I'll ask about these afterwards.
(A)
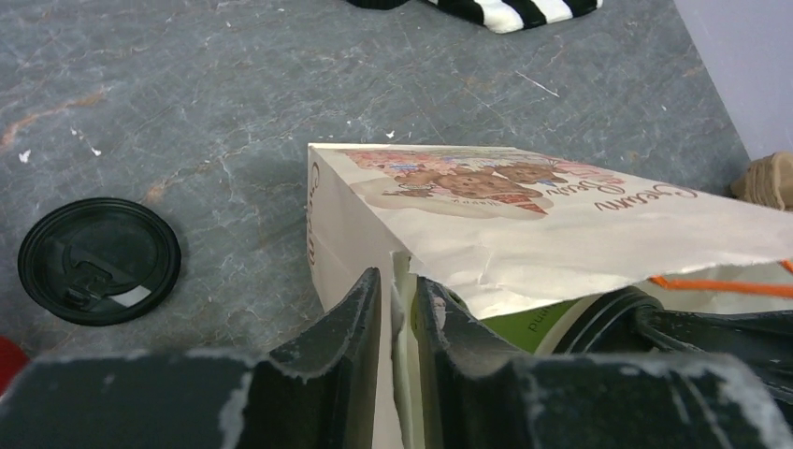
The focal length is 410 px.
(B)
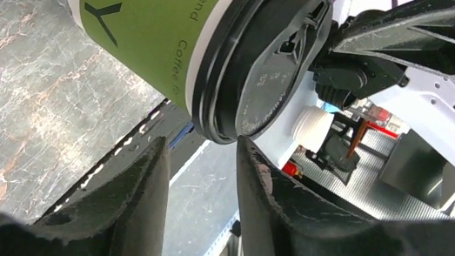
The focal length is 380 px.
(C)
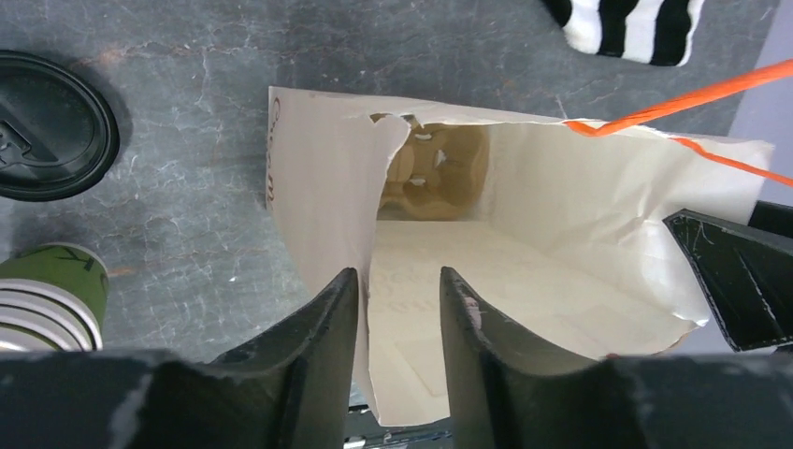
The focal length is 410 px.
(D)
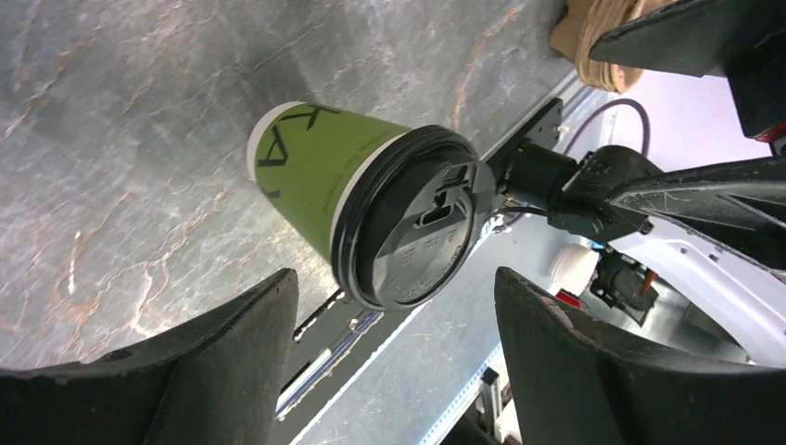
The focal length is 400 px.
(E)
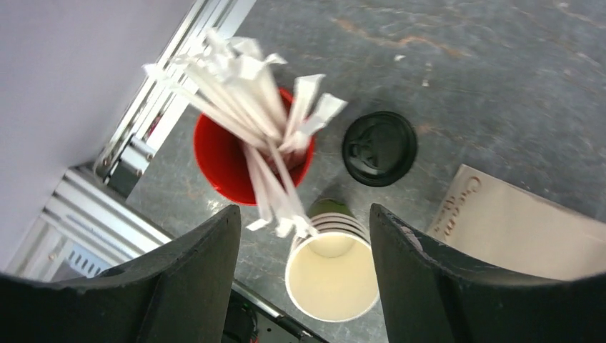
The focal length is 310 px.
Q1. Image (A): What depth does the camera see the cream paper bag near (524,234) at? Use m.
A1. 0.159 m

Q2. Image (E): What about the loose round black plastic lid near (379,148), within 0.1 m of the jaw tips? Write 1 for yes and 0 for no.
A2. 0

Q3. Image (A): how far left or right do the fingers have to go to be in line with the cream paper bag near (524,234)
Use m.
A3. Right by 0.050 m

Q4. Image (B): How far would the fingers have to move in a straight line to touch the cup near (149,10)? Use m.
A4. 0.057 m

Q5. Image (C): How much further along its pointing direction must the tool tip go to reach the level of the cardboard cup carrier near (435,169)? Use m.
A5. 0.223 m

